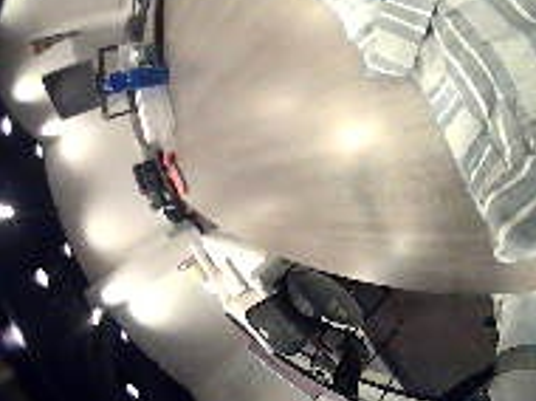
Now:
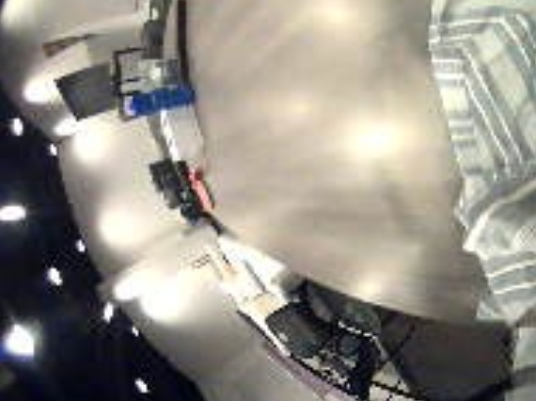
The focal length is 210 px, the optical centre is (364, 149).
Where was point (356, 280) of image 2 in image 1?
[314, 245]
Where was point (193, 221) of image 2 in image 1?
[176, 223]
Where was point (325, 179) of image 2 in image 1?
[274, 126]
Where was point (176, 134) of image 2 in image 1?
[148, 112]
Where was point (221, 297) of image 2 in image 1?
[207, 299]
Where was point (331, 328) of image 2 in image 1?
[313, 322]
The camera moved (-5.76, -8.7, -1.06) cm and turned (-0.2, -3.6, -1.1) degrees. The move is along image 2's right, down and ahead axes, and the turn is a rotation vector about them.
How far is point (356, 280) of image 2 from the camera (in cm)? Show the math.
Match in image 1: (314, 245)
Lens distortion: too large to triangulate
Depth ≈ 37.9 cm
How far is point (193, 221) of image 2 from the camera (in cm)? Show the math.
Match in image 1: (176, 223)
Lens distortion: too large to triangulate
Depth ≈ 345.1 cm
